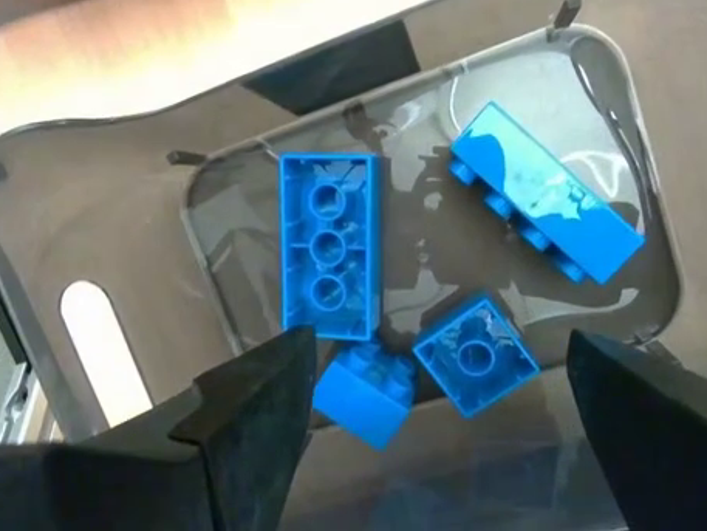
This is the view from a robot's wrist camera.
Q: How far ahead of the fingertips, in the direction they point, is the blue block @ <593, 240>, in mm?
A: 51 millimetres.
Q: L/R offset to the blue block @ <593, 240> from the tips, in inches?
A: Right by 1.9 inches.
